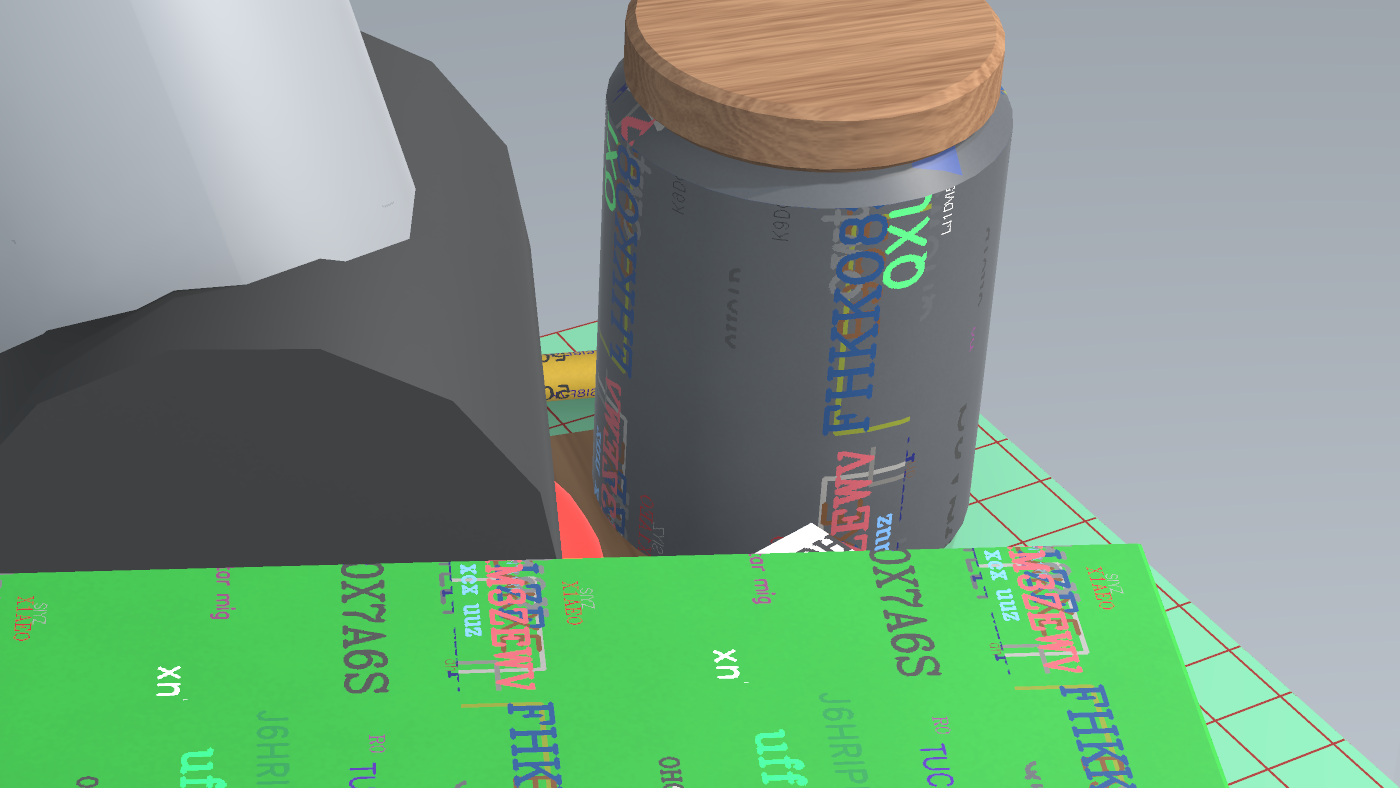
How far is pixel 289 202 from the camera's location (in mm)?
468

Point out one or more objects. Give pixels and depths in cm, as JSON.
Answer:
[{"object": "jar", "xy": [797, 270], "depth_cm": 66.1}]

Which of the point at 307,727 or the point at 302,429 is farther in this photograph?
the point at 302,429

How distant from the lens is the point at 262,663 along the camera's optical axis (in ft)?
1.245

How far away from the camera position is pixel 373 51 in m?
0.536

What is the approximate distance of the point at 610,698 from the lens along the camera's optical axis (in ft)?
1.237

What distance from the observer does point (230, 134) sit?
45.8cm

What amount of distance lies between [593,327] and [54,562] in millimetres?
341

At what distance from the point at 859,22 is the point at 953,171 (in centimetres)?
3.9

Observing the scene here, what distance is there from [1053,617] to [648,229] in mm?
291

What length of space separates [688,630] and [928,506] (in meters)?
0.326

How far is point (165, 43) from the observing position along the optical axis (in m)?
0.446

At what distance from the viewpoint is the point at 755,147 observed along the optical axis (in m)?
0.651

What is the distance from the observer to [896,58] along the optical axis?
0.664 meters

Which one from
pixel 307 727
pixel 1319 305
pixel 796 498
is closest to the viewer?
pixel 307 727

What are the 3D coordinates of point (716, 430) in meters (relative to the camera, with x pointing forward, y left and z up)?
(0.687, -0.003, -0.008)

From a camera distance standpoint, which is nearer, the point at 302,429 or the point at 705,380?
the point at 302,429

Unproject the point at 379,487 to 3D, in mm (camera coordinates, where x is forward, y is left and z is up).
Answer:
(470, 46, -13)
